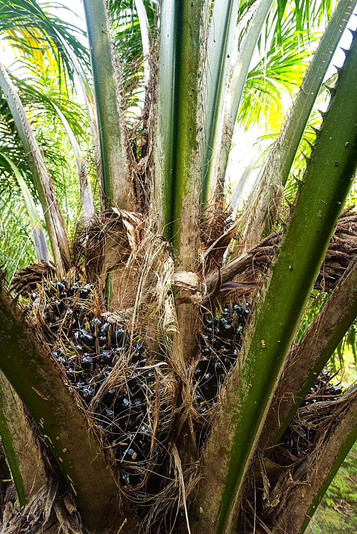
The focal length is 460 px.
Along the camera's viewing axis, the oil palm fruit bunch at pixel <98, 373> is 87 cm out.
